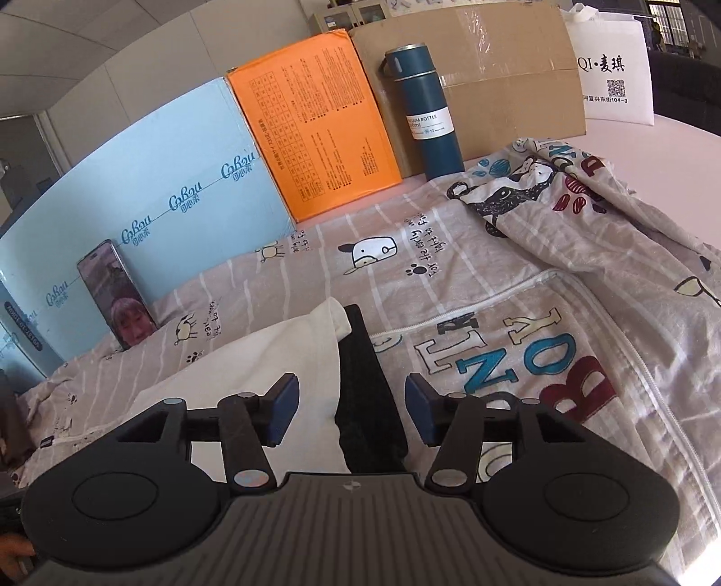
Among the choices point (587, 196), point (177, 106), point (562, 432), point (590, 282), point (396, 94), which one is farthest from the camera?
point (396, 94)

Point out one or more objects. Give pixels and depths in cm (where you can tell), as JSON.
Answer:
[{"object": "dark blue vacuum bottle", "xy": [426, 117], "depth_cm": 42.0}, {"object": "brown carton", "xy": [509, 77], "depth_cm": 43.6}, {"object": "white bag", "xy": [613, 72]}, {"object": "crumpled printed cloth", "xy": [563, 194], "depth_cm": 28.1}, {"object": "orange box", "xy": [316, 135], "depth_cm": 48.3}]

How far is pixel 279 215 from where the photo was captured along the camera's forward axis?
1.614ft

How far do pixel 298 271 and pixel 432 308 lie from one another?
0.162 meters

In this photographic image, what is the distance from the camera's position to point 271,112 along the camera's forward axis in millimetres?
453

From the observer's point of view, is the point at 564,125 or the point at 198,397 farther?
the point at 564,125

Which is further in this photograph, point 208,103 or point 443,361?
point 208,103

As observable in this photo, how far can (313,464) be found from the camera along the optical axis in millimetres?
187

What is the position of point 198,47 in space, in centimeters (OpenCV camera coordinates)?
(-168.6, -282.8, 269.3)

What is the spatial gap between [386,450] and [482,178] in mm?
401

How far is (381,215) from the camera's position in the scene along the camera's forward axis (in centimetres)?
46.6

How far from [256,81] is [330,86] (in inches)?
4.52

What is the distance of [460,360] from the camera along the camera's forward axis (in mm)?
216

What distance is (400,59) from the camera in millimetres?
369

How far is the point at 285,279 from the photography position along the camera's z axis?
1.207 feet

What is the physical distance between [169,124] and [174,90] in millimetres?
3694

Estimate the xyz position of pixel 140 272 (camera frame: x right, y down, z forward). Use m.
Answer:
(-0.304, -0.040, 0.425)

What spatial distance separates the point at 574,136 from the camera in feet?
1.612
